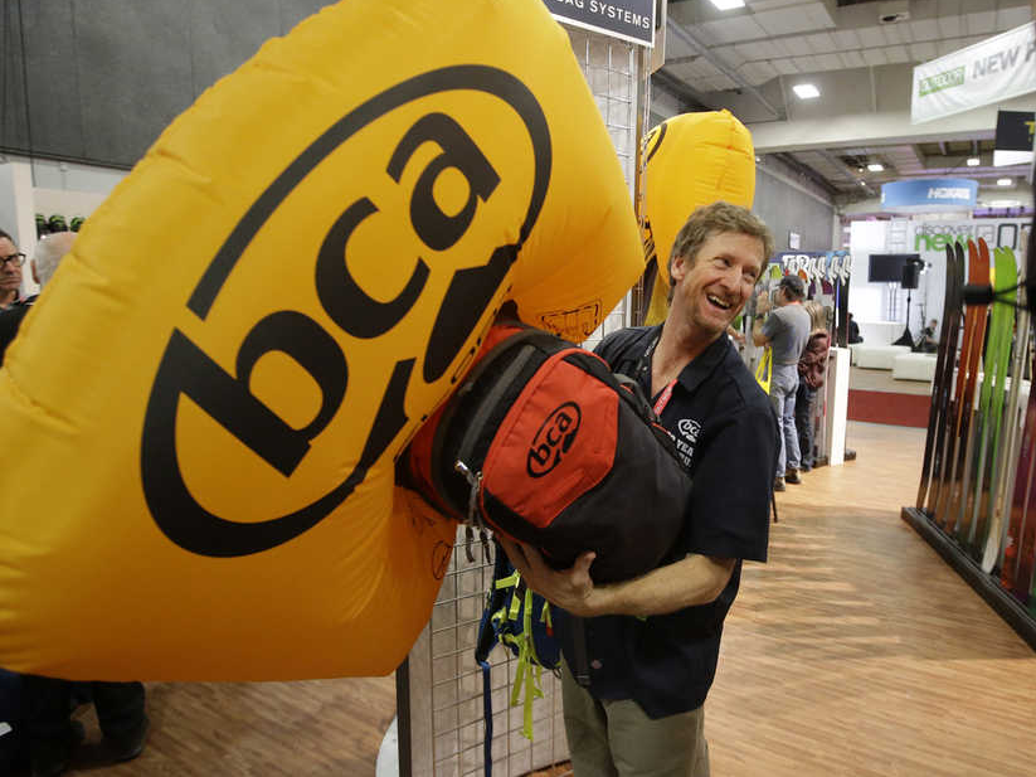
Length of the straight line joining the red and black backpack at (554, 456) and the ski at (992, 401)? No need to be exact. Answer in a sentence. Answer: I'd say 144 inches.
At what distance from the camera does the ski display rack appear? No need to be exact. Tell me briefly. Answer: Somewhere near 154 inches.
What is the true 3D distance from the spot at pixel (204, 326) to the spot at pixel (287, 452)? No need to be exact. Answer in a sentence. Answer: It comes to 8 inches.
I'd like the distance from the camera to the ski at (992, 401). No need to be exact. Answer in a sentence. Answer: That's 156 inches.
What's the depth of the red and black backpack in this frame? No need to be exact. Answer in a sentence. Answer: Its depth is about 45 inches.
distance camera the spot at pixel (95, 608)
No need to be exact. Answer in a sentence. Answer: It's roughly 38 inches from the lens.
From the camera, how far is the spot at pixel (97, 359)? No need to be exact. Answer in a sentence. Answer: It's roughly 38 inches from the lens.
